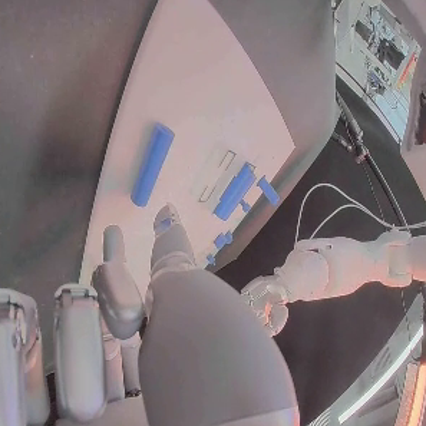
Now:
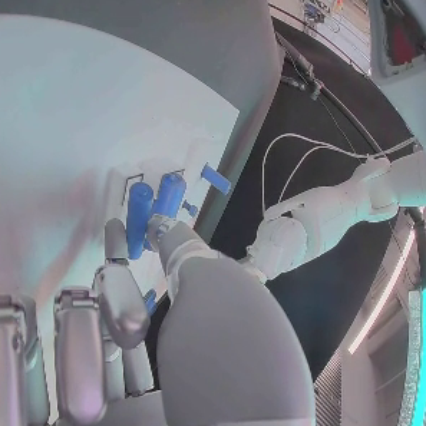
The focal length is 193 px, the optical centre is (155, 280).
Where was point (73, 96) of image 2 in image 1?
[226, 83]
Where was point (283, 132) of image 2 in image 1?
[324, 182]
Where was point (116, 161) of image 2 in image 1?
[225, 136]
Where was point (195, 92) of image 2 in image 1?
[275, 117]
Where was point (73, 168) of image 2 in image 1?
[208, 124]
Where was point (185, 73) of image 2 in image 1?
[274, 102]
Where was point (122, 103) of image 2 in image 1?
[241, 102]
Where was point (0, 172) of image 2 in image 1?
[183, 95]
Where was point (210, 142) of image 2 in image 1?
[270, 160]
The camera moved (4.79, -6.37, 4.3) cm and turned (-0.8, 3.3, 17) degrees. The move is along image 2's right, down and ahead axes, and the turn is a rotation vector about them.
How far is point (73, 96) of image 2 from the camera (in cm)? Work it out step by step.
In image 1: (226, 83)
Lens distortion: too large to triangulate
Depth ≈ 7.0 cm
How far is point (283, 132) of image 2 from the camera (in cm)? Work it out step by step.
In image 1: (324, 182)
Lens distortion: too large to triangulate
Depth ≈ 52.3 cm
